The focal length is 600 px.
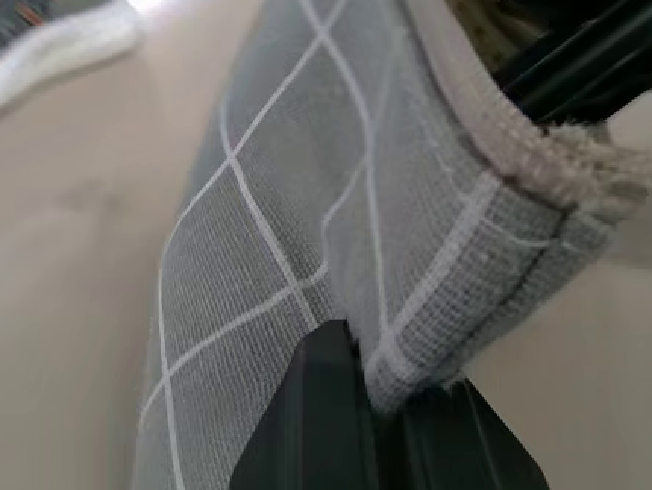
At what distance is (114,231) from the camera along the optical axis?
10.24 inches

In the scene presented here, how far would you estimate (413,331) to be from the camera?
2.61 inches

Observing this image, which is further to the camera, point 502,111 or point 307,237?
point 307,237

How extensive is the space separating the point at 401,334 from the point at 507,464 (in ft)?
0.059

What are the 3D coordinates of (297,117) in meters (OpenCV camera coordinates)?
(-0.006, -0.027, 0.128)

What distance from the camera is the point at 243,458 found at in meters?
0.064

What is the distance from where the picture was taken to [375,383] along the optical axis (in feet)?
0.227

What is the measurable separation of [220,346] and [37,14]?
1.335 ft

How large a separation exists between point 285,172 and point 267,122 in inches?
0.68

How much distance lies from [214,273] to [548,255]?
3.29 inches

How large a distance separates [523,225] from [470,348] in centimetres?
1.6

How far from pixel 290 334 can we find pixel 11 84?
39.6 centimetres

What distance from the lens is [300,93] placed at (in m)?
0.129

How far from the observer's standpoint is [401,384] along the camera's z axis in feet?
0.223

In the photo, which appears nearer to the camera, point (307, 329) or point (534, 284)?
point (534, 284)

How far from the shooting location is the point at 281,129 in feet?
0.435

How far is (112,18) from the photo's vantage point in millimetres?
473

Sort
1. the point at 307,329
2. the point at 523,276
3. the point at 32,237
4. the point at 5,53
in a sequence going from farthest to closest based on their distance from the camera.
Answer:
the point at 5,53
the point at 32,237
the point at 307,329
the point at 523,276

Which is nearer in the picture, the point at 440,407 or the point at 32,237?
the point at 440,407

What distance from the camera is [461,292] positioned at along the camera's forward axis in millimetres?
63

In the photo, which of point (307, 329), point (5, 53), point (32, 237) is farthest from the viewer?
point (5, 53)

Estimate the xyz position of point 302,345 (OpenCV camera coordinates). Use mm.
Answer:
(-3, 13, 75)

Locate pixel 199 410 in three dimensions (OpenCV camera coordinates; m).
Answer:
(-0.024, 0.031, 0.110)
